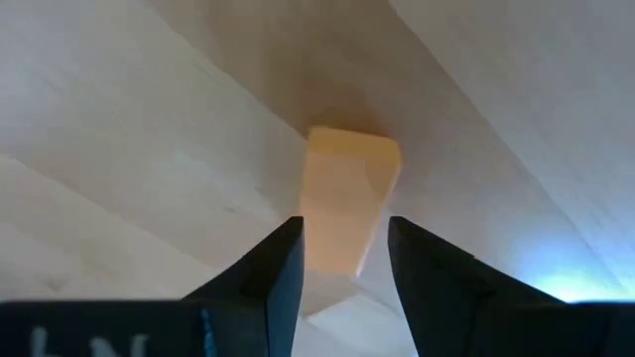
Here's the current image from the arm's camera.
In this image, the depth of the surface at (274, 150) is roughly 12.1 cm.
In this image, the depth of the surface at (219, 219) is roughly 14.7 cm.
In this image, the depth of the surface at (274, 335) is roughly 6.4 cm.
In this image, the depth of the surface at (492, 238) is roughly 14.1 cm.
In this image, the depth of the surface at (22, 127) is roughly 12.3 cm.
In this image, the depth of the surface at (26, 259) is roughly 18.1 cm.
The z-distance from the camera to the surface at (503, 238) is 14.0 cm.
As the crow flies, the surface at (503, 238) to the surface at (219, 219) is 12.8 cm.
